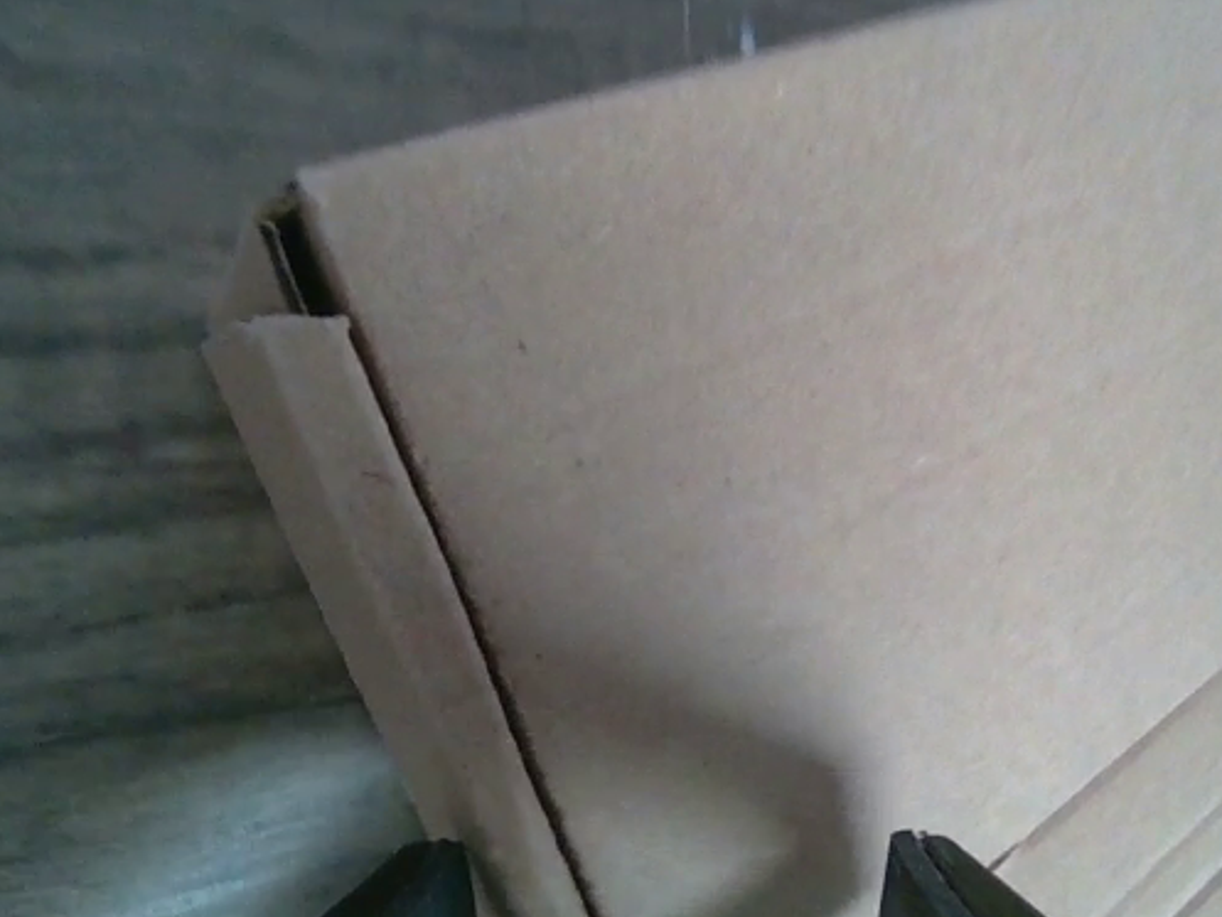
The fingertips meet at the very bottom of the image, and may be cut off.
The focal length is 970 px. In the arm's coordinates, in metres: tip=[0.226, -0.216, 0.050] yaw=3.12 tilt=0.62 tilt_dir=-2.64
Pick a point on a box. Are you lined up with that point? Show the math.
Box: at (788, 451)
Where the gripper would land if lowered straight down: (679, 895)
Error right in the image ≈ 0.005 m
Error up in the image ≈ 0.044 m
Image right, in the arm's axes = (cos(yaw), sin(yaw)) = (cos(3.12), sin(3.12)) = (-1.000, 0.022)
Image up, in the arm's axes = (-sin(yaw), cos(yaw)) = (-0.022, -1.000)
Move = error right · image right + error up · image up = 0.005 · (-1.000, 0.022) + 0.044 · (-0.022, -1.000) = (-0.006, -0.044) m
Goal = tip + move = (0.226, -0.216) + (-0.006, -0.044) = (0.220, -0.260) m
Length of the move = √((-0.006)² + (-0.044)²) = 0.044 m
Lined up (within 0.02 m)? 0.044 ≥ 0.02, so no
